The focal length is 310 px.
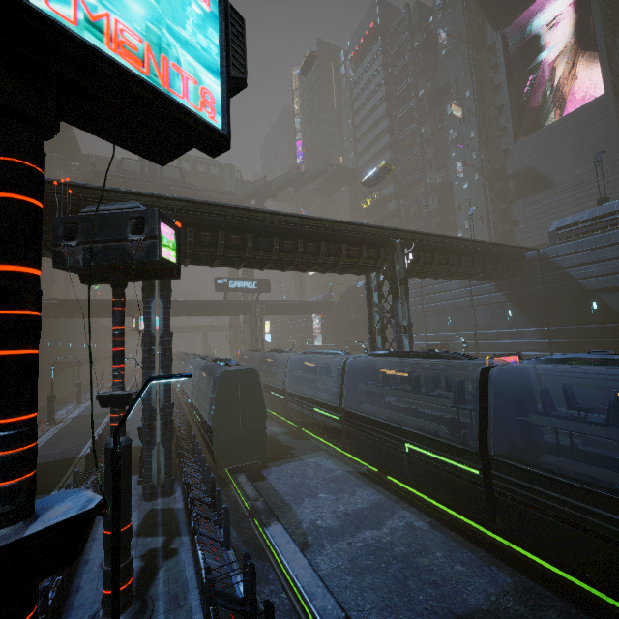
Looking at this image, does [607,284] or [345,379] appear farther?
[607,284]

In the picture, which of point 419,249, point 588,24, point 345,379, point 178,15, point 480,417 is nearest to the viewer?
point 178,15

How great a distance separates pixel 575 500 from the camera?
24.7 ft

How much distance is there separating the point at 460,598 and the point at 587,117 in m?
41.2

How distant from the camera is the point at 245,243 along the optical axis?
14789mm

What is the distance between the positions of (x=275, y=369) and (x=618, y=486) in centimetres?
2184

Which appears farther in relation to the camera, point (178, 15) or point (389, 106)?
point (389, 106)

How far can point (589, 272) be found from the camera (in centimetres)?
2116

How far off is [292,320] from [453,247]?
4852cm

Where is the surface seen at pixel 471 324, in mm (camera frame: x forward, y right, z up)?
(29344, 15360, -1421)

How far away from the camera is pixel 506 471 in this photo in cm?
904

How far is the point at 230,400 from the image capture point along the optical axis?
607 inches

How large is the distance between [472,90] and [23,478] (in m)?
56.6

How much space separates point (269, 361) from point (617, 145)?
123 feet

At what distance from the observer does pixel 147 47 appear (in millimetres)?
2236

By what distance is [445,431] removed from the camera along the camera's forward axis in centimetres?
1116

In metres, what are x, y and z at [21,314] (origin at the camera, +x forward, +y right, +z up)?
(1.90, -1.76, -0.03)

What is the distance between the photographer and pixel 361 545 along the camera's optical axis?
10.6 meters

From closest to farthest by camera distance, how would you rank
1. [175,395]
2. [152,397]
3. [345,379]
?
[152,397], [345,379], [175,395]

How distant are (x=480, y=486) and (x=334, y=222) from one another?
41.9 feet

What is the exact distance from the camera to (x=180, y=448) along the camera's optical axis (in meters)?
15.2

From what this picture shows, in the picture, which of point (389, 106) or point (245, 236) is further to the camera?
point (389, 106)

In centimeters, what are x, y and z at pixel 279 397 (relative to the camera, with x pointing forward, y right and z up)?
(2564, -252, -725)
